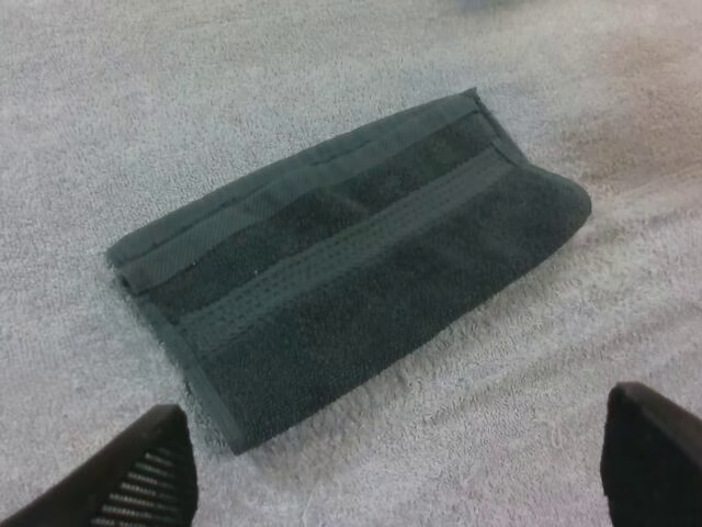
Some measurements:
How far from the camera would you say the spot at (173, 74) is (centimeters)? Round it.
approximately 43 centimetres
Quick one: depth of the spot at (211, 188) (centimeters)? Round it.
approximately 40 centimetres
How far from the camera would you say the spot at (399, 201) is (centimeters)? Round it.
approximately 42 centimetres
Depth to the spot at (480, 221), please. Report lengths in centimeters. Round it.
approximately 43 centimetres
